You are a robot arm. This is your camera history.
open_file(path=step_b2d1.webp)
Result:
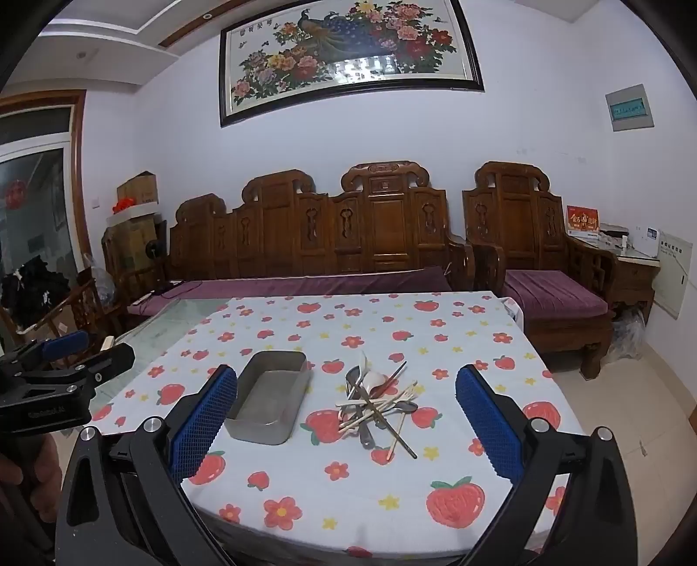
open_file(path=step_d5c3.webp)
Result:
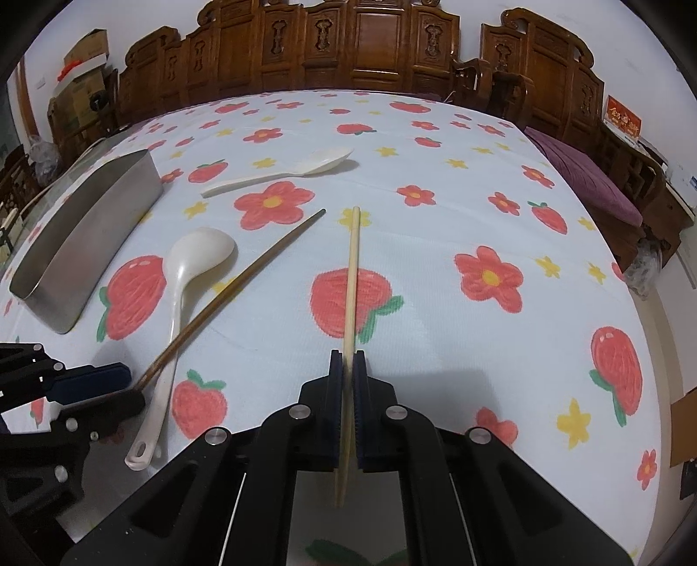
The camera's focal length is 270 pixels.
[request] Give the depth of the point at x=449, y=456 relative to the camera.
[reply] 6.5 centimeters
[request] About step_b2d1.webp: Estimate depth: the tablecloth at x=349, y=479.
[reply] 31.3 centimeters
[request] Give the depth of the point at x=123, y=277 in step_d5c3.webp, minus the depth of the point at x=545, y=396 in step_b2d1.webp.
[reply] -21.5 centimeters
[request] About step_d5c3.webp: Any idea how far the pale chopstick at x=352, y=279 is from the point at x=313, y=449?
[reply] 11.0 centimeters
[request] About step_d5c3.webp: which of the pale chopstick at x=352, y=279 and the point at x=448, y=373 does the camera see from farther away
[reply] The pale chopstick at x=352, y=279
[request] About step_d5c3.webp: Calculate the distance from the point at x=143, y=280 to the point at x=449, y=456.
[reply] 22.0 centimeters
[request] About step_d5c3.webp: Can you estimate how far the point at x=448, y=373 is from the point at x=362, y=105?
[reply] 47.6 centimeters
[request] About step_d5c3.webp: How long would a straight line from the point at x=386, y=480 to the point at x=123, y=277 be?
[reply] 23.5 centimeters
